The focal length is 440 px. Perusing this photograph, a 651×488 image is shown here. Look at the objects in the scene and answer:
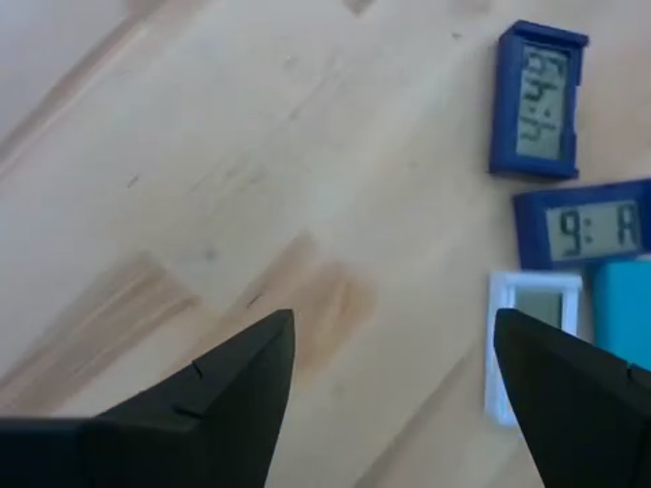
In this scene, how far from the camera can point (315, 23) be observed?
0.589 ft

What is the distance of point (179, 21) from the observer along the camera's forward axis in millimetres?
175

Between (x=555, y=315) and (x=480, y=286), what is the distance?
3.2 cm

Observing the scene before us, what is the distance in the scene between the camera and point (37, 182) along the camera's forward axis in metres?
0.17

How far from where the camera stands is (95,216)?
0.17 m

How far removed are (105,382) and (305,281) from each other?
8.4cm

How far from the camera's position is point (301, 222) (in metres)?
0.18

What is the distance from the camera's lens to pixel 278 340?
0.09 m

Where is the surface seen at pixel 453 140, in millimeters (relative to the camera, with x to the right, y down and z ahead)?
(55, -44, 185)

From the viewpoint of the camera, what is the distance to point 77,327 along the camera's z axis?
6.69 inches

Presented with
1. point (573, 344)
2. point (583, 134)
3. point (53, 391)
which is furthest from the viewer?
point (583, 134)

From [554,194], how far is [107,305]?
0.598 feet

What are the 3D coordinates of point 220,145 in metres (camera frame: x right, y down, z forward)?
(-0.041, -0.038, 0.176)

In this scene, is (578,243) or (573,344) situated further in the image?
(578,243)

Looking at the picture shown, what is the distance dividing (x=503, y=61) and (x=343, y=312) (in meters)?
0.12

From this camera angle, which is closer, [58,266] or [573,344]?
[573,344]

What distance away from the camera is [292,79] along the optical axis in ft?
0.59

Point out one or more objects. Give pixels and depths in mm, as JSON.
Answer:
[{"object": "teal block", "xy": [639, 319], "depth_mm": 177}]
